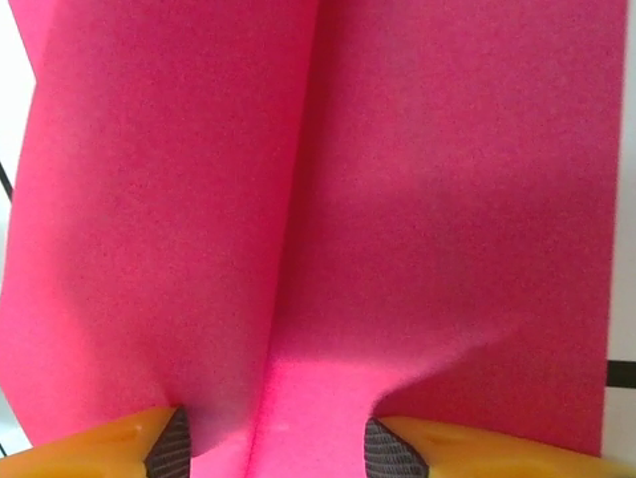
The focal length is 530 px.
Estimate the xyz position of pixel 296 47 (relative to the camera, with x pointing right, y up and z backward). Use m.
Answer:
(-0.003, 0.024, -0.065)

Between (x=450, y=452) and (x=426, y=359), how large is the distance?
0.013m

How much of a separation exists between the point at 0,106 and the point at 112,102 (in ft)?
0.137

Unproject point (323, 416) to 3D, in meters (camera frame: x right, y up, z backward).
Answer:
(0.001, -0.031, -0.093)

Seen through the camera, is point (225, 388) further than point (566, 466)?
Yes

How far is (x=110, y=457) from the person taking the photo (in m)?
0.069

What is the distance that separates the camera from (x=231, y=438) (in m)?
0.102

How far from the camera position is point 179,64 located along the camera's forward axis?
7.1 centimetres

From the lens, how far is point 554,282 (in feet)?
0.209

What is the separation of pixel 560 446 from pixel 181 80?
7.2cm

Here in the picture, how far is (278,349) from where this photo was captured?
9.1 cm

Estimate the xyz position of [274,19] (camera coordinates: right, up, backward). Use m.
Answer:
(-0.005, 0.027, -0.064)

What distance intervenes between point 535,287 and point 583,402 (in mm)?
17

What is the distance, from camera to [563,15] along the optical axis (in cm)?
5.2

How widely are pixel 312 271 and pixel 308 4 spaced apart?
38mm

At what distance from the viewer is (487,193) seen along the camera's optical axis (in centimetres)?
6.3

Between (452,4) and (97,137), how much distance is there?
0.055m

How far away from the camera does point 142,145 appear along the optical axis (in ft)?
0.256

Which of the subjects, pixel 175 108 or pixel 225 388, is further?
pixel 225 388

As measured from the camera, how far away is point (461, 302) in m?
0.071

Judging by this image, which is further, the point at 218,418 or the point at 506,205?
the point at 218,418
